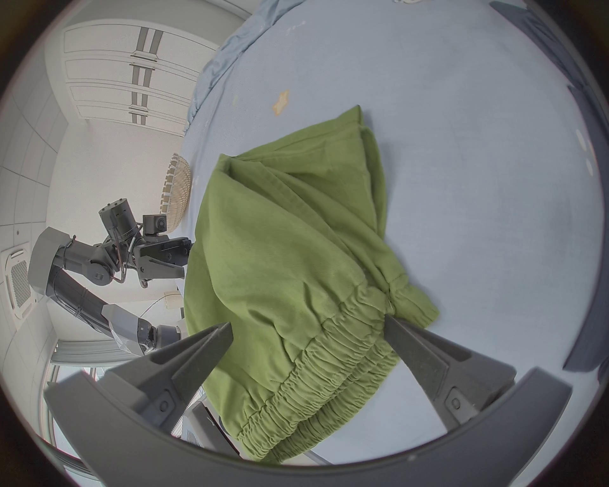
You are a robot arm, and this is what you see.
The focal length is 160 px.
**Question:** Pixel (411, 340) to pixel (384, 186), how far in meters?
**Answer:** 0.084

**Question:** Find the depth of pixel (370, 361). Give it in meters.
**Answer:** 0.083

**Question:** Distance from pixel (370, 361) to pixel (381, 363) in meters?
**Answer:** 0.008

**Question:** Measure how far pixel (318, 175) and pixel (186, 153) are from each other. Give it in meters.
**Answer:** 0.902

**Question:** Relative to the camera, is pixel (411, 340) farther off than pixel (318, 175)?
**Answer:** Nope.

**Question:** More than 0.045 metres between the camera and pixel (383, 360)?
**Answer:** Yep.

